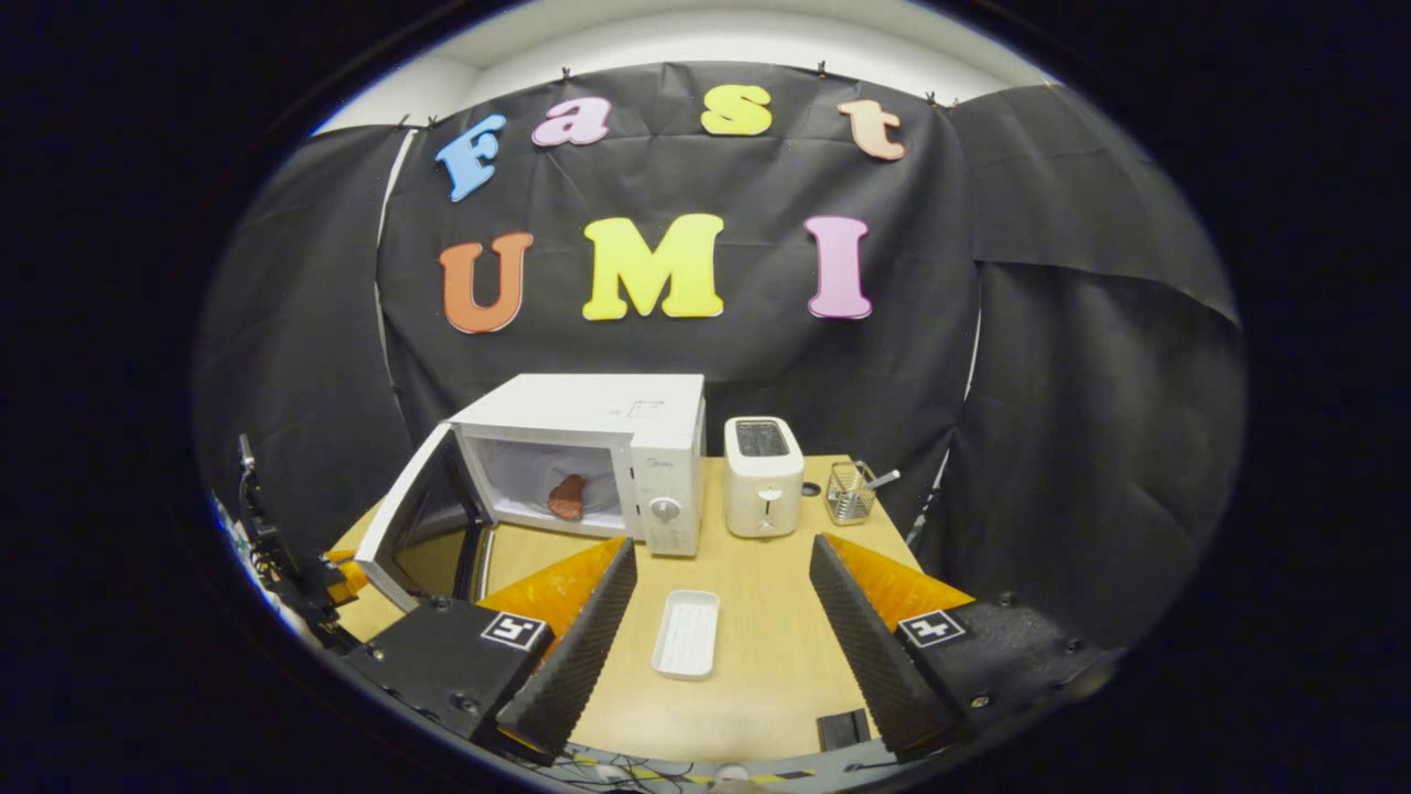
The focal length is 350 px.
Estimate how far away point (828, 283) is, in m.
0.808
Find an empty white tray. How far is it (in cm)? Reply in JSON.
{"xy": [688, 632], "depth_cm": 37.0}
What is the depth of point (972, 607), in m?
0.062
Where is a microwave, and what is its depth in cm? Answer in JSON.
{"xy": [601, 429], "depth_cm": 45.9}
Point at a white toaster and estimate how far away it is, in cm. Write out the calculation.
Location: (761, 474)
Endpoints: (725, 477), (803, 477)
Size in the image = 803 - 725 = 78 px
Real size ~ 12.0 cm
Distance from the camera = focal length * real size / size in the image = 350 * 12.0 / 78 = 53.8 cm
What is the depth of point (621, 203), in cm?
76.8
